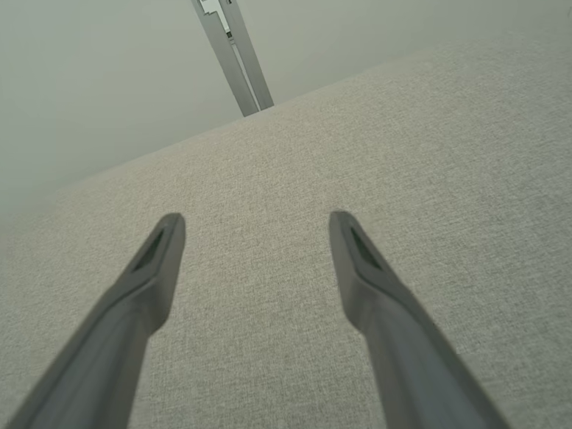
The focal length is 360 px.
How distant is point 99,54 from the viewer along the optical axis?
0.683 meters

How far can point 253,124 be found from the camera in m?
0.458

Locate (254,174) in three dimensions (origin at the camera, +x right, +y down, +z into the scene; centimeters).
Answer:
(-3.1, -3.9, 35.3)

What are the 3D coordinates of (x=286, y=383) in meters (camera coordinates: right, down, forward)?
(0.000, 0.093, 0.206)

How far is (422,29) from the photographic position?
0.723m

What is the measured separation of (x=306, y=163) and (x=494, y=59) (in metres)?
0.223

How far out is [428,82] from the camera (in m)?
0.386

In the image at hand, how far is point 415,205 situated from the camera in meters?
0.264

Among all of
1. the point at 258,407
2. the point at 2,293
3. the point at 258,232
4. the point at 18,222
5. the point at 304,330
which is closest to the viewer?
the point at 258,407

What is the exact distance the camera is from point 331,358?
0.684ft

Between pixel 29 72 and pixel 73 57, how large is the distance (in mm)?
108

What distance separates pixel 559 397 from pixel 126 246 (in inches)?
12.42

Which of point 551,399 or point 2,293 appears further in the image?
point 2,293

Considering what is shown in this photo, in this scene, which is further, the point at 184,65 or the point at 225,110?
the point at 225,110

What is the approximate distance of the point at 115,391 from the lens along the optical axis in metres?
0.061

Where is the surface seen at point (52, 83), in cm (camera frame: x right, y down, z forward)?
(-49.5, -27.9, 70.6)

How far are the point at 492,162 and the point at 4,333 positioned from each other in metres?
0.423

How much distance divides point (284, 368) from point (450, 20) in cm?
75.6

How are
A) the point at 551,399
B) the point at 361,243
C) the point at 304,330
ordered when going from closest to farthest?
the point at 361,243, the point at 551,399, the point at 304,330

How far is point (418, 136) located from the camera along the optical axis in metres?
0.319

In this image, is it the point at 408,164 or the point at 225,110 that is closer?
the point at 408,164

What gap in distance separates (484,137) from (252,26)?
0.551 metres

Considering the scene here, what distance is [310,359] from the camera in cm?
21.1
